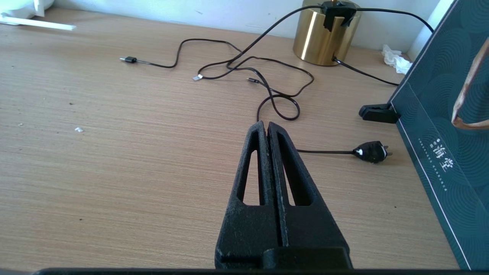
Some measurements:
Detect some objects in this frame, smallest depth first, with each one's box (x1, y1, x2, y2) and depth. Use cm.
- black power plug: [353, 141, 392, 163], 34.3 cm
- black plastic clip: [359, 104, 401, 123], 40.0 cm
- gold metal cylinder: [293, 0, 361, 66], 48.6 cm
- white plastic stick: [0, 16, 76, 31], 49.1 cm
- crumpled white tissue: [382, 44, 412, 74], 52.4 cm

